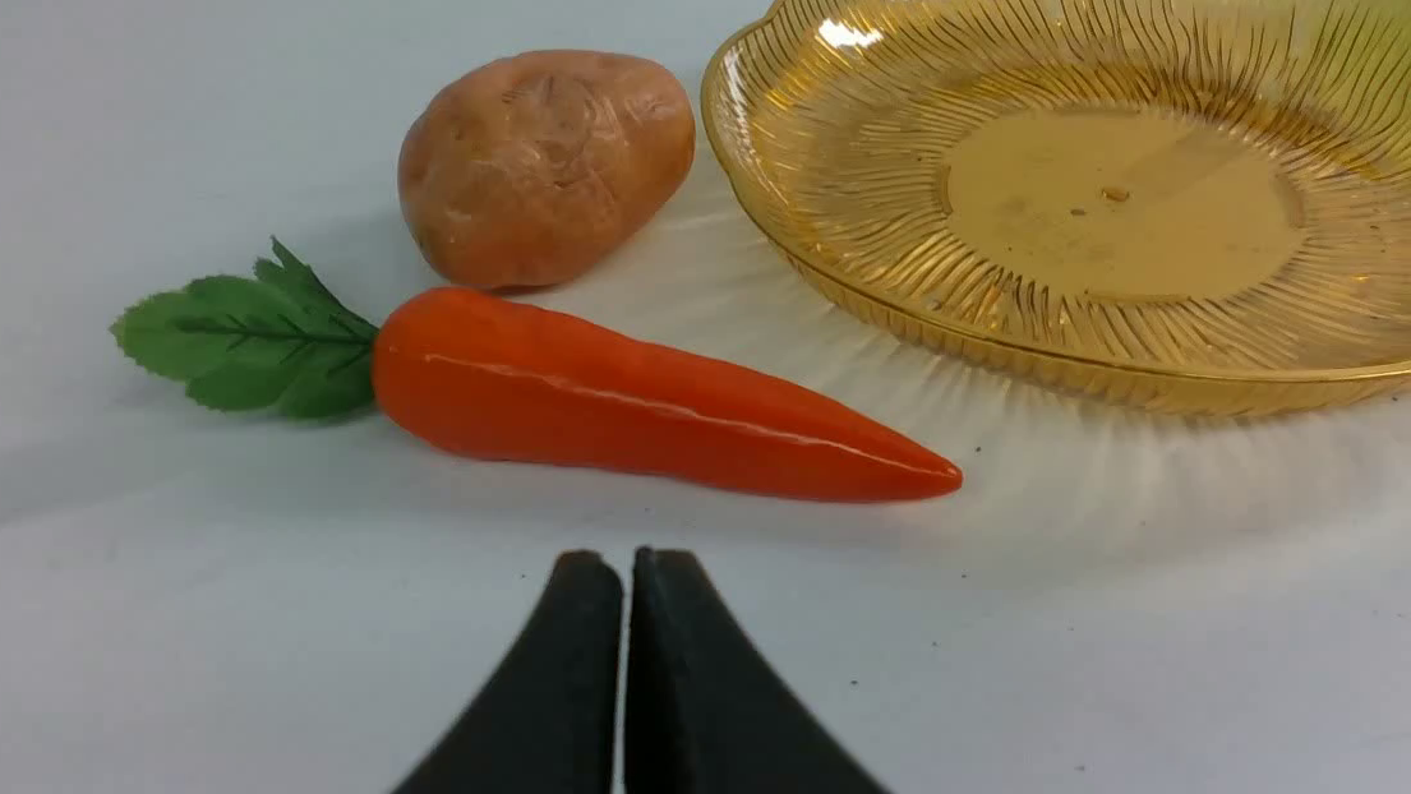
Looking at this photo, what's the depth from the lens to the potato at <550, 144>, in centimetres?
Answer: Looks like 31.3 centimetres.
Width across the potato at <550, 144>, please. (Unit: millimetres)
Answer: 88 millimetres wide.
